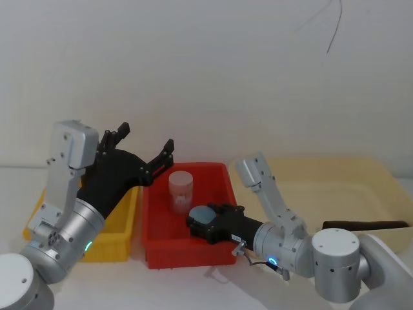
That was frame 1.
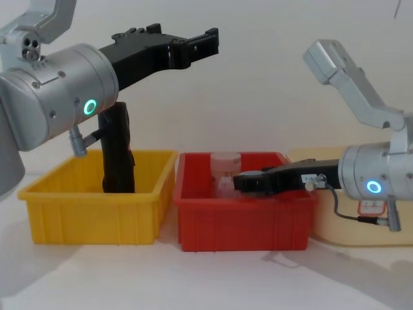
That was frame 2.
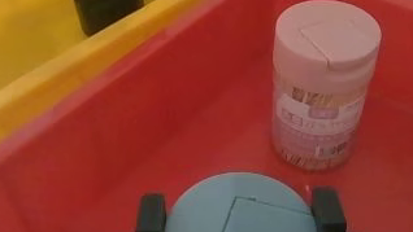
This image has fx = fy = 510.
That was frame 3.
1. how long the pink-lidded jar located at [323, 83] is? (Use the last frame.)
About 3.5 inches.
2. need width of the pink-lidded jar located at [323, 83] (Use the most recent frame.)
About 1.8 inches.
